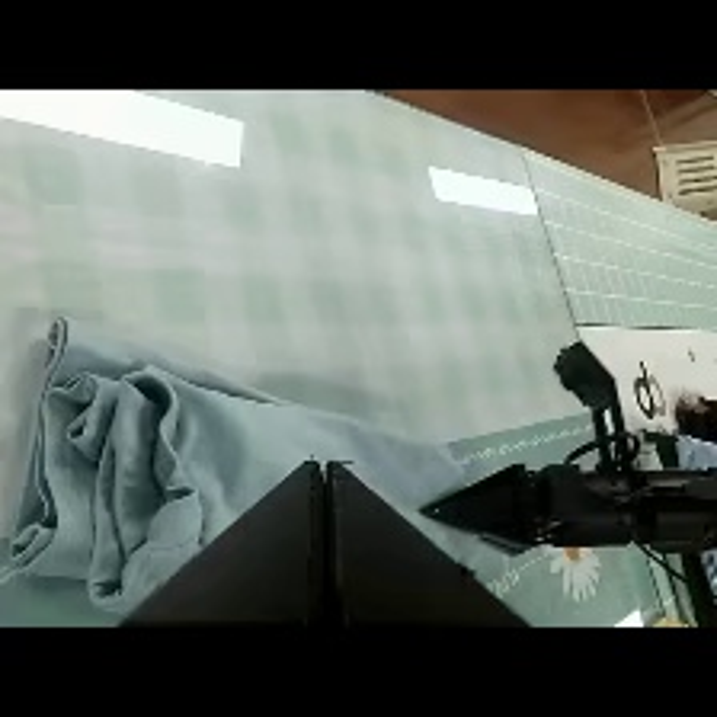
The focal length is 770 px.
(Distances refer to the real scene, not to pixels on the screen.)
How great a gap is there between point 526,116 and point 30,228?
9.214ft

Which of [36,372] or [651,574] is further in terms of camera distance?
[651,574]

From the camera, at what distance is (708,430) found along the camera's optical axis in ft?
4.055

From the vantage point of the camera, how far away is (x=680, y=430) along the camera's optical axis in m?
1.145

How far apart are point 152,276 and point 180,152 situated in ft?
0.370

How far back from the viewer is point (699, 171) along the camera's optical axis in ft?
10.840

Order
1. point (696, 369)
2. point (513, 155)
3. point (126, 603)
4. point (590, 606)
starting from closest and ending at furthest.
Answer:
point (126, 603)
point (590, 606)
point (513, 155)
point (696, 369)

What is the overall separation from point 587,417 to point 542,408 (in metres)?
0.106

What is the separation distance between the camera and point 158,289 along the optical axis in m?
0.513

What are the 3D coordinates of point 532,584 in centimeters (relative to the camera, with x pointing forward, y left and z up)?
(73.3, -19.0, -20.4)

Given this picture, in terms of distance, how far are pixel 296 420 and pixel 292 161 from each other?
236 millimetres

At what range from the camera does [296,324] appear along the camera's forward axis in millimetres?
601

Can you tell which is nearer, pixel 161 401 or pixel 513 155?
pixel 161 401

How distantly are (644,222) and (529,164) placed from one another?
0.397 metres

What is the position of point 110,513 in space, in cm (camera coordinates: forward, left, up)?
(43.8, 12.7, -8.1)

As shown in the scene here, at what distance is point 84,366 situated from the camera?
0.454 m

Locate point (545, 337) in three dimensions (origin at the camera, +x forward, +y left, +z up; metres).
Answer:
(0.914, -0.252, 0.040)

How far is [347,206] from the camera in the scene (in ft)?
2.294

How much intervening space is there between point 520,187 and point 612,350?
26.0cm

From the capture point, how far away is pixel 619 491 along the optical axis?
541mm

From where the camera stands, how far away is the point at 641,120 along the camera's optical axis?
4082 millimetres

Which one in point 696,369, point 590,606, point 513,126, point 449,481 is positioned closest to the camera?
point 449,481

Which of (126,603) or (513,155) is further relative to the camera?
(513,155)
